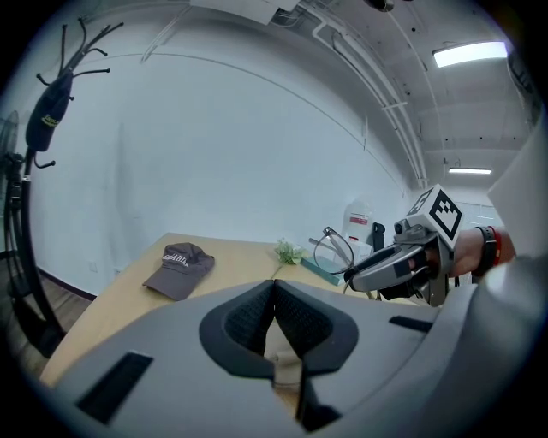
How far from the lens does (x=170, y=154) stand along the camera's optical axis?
0.689 metres

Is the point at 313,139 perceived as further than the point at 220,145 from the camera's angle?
Yes

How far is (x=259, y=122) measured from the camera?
939mm

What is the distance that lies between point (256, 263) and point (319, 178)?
3.509 ft

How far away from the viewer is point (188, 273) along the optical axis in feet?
1.072

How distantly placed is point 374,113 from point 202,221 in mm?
3503

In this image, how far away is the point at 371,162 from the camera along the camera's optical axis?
5.816 ft

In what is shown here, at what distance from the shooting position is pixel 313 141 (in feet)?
3.943

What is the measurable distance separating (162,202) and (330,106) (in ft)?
6.705

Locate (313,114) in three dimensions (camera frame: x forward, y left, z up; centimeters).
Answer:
(117.6, -42.4, 112.6)

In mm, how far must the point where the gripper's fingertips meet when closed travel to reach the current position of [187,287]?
348

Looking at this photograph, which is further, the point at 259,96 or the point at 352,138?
the point at 352,138

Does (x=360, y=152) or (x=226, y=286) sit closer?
(x=226, y=286)

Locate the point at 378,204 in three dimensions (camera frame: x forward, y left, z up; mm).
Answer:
(1981, -1859, 223)

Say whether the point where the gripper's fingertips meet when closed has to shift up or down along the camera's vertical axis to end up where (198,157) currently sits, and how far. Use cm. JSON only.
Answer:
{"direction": "up", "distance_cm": 46.0}

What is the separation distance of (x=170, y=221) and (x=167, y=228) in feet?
0.198

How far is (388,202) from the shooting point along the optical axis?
224.1cm

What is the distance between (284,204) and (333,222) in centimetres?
70.4

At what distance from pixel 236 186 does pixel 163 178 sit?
1.714 feet

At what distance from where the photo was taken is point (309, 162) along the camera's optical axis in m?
1.201

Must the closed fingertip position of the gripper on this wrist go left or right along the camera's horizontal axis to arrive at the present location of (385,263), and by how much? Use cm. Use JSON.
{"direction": "right", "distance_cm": 12.2}

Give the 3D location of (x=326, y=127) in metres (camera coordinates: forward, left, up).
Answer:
(1.272, -0.597, 1.040)

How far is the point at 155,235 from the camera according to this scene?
0.698 meters

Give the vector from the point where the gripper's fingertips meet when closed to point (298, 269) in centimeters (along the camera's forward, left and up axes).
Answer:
(54.6, -11.5, -22.9)

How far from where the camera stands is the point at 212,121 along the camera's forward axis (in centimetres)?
78.0

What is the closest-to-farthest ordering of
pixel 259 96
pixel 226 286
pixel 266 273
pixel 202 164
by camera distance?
1. pixel 226 286
2. pixel 266 273
3. pixel 202 164
4. pixel 259 96

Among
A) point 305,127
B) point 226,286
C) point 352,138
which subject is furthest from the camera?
point 352,138
